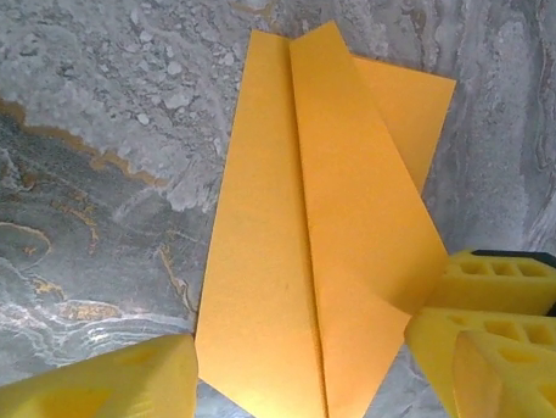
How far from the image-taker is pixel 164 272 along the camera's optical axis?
132 millimetres

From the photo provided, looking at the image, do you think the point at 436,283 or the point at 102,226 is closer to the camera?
the point at 102,226

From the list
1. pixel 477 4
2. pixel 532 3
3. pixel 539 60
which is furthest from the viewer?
pixel 539 60

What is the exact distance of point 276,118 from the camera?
134mm

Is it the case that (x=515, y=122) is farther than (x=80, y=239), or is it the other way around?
(x=515, y=122)

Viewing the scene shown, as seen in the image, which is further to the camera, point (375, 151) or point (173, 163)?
point (375, 151)

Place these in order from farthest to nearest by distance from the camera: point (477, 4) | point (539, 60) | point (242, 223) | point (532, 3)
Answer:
point (539, 60)
point (532, 3)
point (477, 4)
point (242, 223)

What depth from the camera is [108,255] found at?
0.12 metres

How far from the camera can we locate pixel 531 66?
21.9 cm

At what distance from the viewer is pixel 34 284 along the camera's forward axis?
0.363ft

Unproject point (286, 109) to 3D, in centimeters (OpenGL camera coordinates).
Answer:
(0.3, 2.8, -13.5)

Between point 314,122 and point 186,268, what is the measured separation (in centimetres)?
5.5

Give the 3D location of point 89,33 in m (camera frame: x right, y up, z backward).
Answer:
(-0.037, 0.035, -0.096)

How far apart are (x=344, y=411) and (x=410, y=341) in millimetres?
61

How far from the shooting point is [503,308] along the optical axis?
182 millimetres

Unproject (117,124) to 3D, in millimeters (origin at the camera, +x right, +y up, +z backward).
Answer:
(-35, 19, -107)

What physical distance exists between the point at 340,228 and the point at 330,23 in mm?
65

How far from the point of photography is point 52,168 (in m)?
0.10

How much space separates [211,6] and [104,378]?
0.08 meters

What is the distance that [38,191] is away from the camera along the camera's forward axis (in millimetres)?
103

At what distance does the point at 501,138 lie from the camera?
22.8cm

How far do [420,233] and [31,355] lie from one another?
12.2cm

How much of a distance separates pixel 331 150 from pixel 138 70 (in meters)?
0.06
